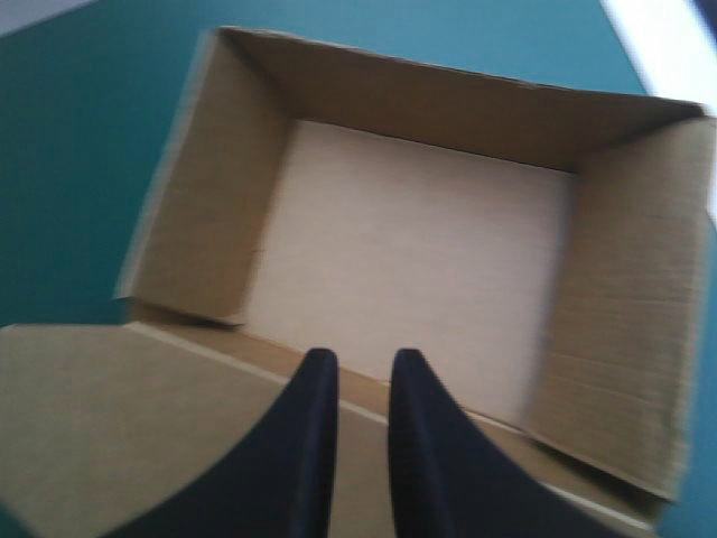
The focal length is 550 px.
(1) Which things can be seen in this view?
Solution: An open cardboard box, a teal surface and two dark gripper fingers are in view.
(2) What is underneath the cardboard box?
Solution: A teal surface
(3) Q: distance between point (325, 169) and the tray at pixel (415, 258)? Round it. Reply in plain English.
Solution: Just about 10cm.
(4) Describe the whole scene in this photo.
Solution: An open, empty cardboard box sits on a teal surface, seen from above. One of its flaps is folded outward toward the lower left. Two dark gripper fingers reach in from the bottom edge of the view.
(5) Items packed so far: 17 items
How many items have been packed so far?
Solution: 17 items
